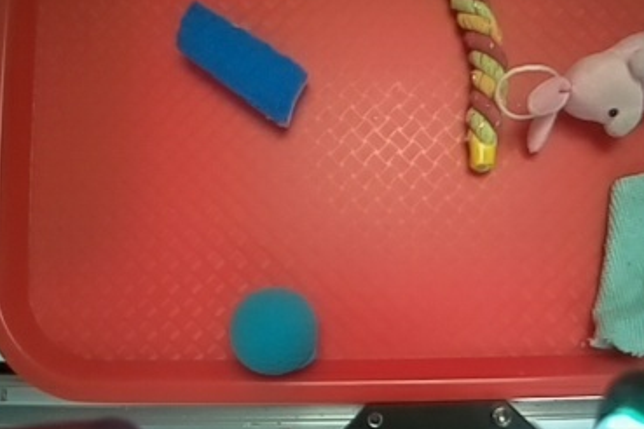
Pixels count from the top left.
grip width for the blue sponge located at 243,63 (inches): 1.1
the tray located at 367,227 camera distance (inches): 11.2
